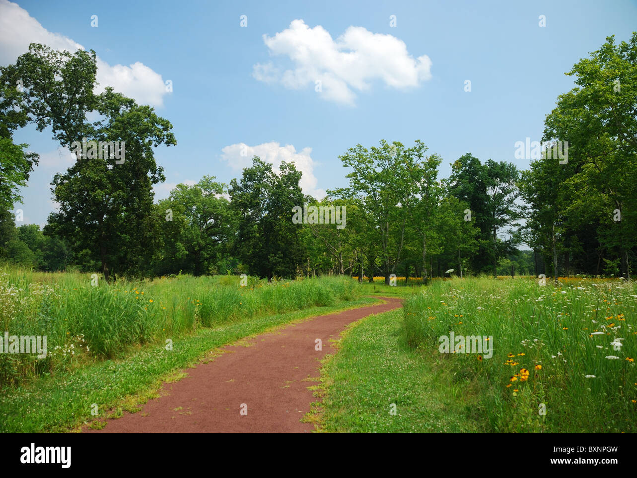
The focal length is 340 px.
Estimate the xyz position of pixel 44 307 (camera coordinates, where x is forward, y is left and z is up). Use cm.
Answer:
(683, 547, -137)

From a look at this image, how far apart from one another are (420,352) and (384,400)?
3.08 metres

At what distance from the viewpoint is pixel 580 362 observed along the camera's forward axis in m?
4.31

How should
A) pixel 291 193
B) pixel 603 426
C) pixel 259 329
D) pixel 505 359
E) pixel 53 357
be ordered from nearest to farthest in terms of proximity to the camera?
pixel 603 426
pixel 505 359
pixel 53 357
pixel 259 329
pixel 291 193

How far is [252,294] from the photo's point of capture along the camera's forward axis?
1500 cm

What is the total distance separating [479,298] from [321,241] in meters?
32.2

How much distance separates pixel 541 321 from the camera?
5.80 m

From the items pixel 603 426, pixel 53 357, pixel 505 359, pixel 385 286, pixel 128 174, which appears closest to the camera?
pixel 603 426

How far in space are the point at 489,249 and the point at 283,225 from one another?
103 ft

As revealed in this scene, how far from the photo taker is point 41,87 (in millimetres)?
28784

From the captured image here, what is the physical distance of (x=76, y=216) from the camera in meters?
26.7

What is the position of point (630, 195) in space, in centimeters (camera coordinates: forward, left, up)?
(2284, -2089, 292)

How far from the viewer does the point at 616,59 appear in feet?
69.3

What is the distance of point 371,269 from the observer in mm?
59674

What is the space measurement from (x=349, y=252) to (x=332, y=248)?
2089mm

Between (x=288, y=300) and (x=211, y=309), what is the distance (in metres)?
5.28

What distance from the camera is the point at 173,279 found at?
53.4 ft

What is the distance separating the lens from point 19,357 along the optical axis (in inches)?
218

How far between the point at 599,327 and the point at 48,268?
64.6 ft

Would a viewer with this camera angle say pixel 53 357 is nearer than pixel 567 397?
No

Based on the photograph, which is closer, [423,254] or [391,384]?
[391,384]

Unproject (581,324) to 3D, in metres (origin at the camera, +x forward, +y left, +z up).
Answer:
(5.35, -4.12, -1.34)
